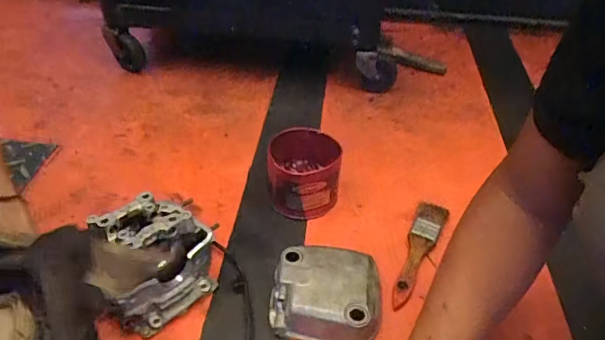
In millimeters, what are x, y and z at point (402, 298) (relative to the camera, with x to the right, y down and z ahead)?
(115, 148, 559)

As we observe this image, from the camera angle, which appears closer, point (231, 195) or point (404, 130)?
point (231, 195)

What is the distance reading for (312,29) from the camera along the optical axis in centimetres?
89.8

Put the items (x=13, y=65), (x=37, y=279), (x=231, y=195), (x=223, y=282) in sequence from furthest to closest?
(x=13, y=65), (x=231, y=195), (x=223, y=282), (x=37, y=279)

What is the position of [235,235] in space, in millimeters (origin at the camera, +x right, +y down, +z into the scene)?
(-90, 88, 647)

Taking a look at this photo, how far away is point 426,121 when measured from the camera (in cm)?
86.0

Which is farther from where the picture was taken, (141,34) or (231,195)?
(141,34)

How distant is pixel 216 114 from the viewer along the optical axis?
885mm

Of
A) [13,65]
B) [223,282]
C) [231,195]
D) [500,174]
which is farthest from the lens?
[13,65]

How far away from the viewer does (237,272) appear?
22.19 inches

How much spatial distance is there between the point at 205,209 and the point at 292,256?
0.178 m

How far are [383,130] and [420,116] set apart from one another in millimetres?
87

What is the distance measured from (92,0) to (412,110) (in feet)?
3.541

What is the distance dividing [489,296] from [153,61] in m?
1.059

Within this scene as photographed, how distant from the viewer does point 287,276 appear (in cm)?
51.4

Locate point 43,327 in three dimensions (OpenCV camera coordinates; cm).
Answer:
(-18.4, 11.2, 34.5)

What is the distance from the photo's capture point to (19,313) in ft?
1.220

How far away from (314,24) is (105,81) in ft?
1.392

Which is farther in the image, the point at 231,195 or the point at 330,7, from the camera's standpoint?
the point at 330,7

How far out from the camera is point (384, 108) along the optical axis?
0.886 metres

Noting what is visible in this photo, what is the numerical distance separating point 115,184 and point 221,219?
17.8 centimetres

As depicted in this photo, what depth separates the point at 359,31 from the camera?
0.911 m

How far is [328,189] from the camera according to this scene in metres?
0.651
